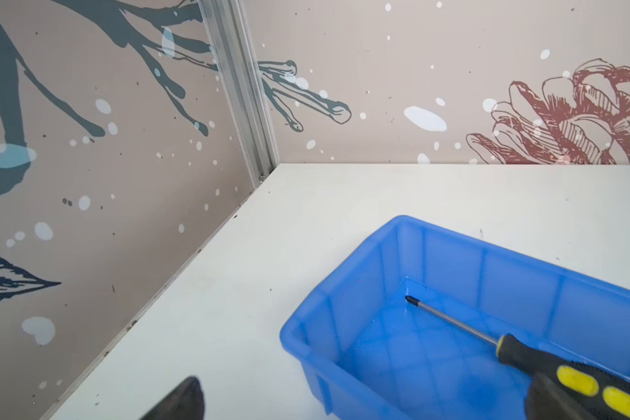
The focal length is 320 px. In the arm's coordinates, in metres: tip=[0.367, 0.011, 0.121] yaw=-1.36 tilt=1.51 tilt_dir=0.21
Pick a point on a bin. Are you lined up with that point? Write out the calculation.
Bin: at (451, 263)
Going straight down, the gripper lands: below the image
Offset right in the image ≈ 0.062 m
Offset up in the image ≈ 0.131 m
Image right, in the arm's axes = (cos(yaw), sin(yaw)) = (cos(-1.36), sin(-1.36)) = (0.209, -0.978)
Image up, in the arm's axes = (-sin(yaw), cos(yaw)) = (0.978, 0.209)
Move = offset right × image right + offset up × image up = 0.062 × (0.209, -0.978) + 0.131 × (0.978, 0.209) = (0.141, -0.033) m
New position = tip + move = (0.367, 0.011) + (0.141, -0.033) = (0.508, -0.022) m
Distance to move = √(0.141² + (-0.033)²) = 0.145 m
Lined up (within 0.02 m)? 0.145 ≥ 0.02, so no
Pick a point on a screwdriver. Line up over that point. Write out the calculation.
Screwdriver: at (550, 366)
Going straight down, the gripper lands: below the image
Offset right in the image ≈ 0.103 m
Offset up in the image ≈ 0.061 m
Image right, in the arm's axes = (cos(yaw), sin(yaw)) = (cos(-1.36), sin(-1.36)) = (0.209, -0.978)
Image up, in the arm's axes = (-sin(yaw), cos(yaw)) = (0.978, 0.209)
Move = offset right × image right + offset up × image up = 0.103 × (0.209, -0.978) + 0.061 × (0.978, 0.209) = (0.081, -0.088) m
New position = tip + move = (0.367, 0.011) + (0.081, -0.088) = (0.448, -0.077) m
Distance to move = √(0.081² + (-0.088)²) = 0.120 m
Lined up to begin with (within 0.02 m)? 0.120 ≥ 0.02, so no
